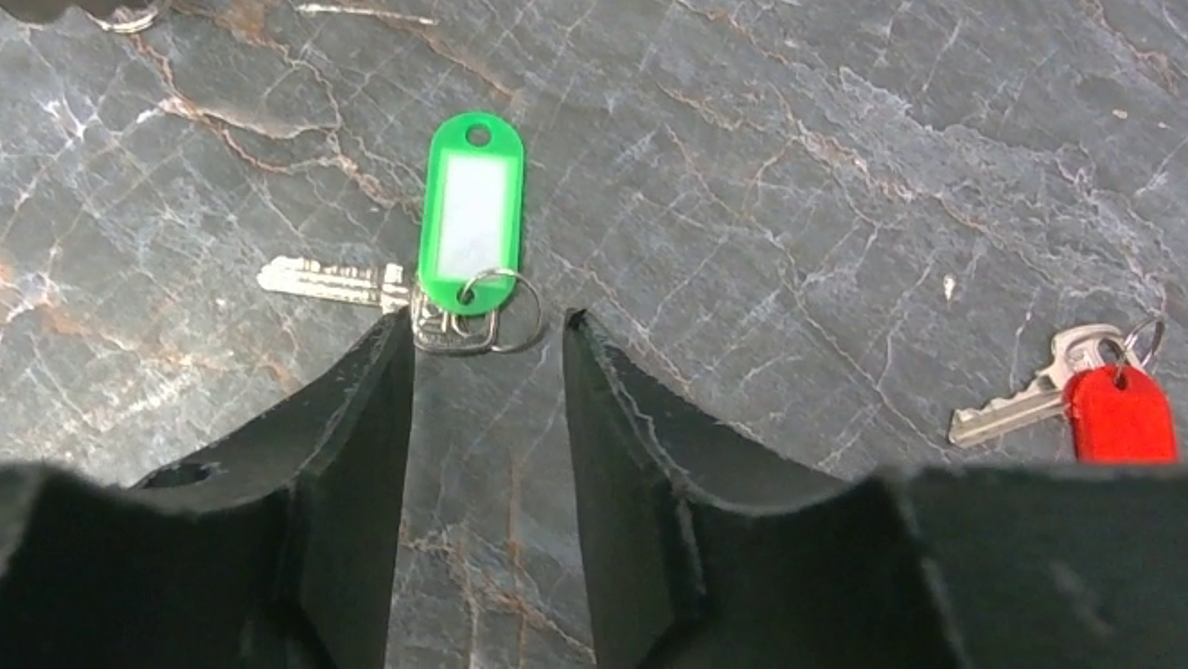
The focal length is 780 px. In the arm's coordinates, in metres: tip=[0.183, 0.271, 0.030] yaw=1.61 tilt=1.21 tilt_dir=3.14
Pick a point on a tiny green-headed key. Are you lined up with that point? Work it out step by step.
Tiny green-headed key: pixel (475, 169)
Spot straight below the gripper: (478, 347)
Error right in the picture ≈ -0.001 m
Error up in the picture ≈ 0.041 m
Picture right, in the arm's axes = (cos(yaw), sin(yaw)) = (cos(1.61), sin(1.61)) = (-0.039, 0.999)
Picture up, in the arm's axes = (-sin(yaw), cos(yaw)) = (-0.999, -0.039)
Move = error right · picture right + error up · picture up = -0.001 · (-0.039, 0.999) + 0.041 · (-0.999, -0.039) = (-0.041, -0.003) m
Goal = tip + move = (0.183, 0.271) + (-0.041, -0.003) = (0.142, 0.268) m
Length of the move = √((-0.041)² + (-0.003)²) = 0.041 m
Lined up (within 0.02 m)? 0.041 ≥ 0.02, so no
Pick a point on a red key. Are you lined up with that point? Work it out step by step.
Red key: pixel (1117, 400)
Spot straight below the gripper: (478, 347)
Error right in the picture ≈ 0.145 m
Error up in the picture ≈ -0.011 m
Picture right, in the arm's axes = (cos(yaw), sin(yaw)) = (cos(1.61), sin(1.61)) = (-0.039, 0.999)
Picture up, in the arm's axes = (-sin(yaw), cos(yaw)) = (-0.999, -0.039)
Move = error right · picture right + error up · picture up = 0.145 · (-0.039, 0.999) + (-0.011) · (-0.999, -0.039) = (0.005, 0.145) m
Goal = tip + move = (0.183, 0.271) + (0.005, 0.145) = (0.188, 0.416) m
Length of the move = √(0.005² + 0.145²) = 0.145 m
Lined up (within 0.02 m)? 0.145 ≥ 0.02, so no
